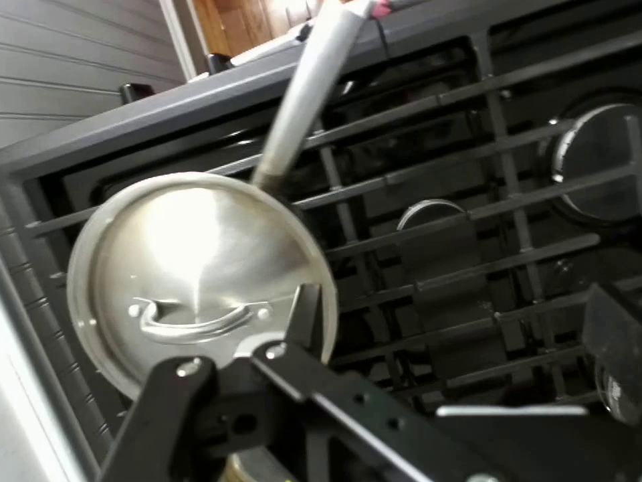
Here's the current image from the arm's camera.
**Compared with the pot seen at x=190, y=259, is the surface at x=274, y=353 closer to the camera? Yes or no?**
yes

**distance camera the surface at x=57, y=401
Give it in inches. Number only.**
22.4

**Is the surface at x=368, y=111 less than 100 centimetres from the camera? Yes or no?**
yes

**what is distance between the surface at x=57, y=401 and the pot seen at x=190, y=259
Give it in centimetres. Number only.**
33.7

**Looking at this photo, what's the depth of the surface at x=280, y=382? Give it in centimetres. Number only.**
10.5

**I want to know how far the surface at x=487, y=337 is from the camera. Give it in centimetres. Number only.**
46.0

